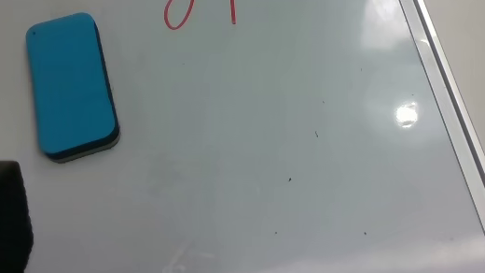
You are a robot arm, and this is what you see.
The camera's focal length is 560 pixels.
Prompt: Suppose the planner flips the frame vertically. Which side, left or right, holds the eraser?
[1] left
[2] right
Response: [1]

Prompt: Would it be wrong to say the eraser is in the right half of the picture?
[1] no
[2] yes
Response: [2]

